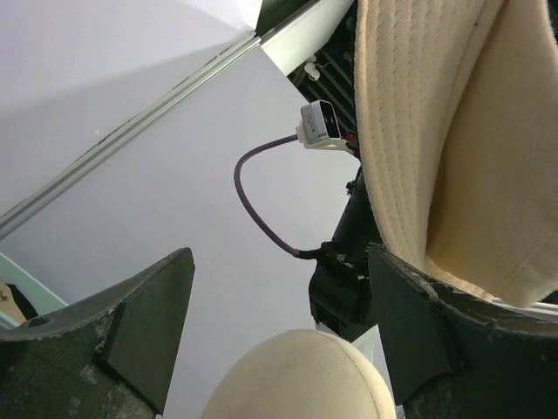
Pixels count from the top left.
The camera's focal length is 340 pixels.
Euclidean distance to the beige hat located at [446, 176] from fingertips (m) = 0.13
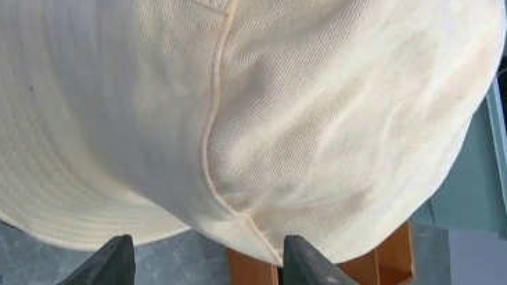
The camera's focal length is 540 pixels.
Euclidean distance to the beige hat from fingertips (m) = 0.06
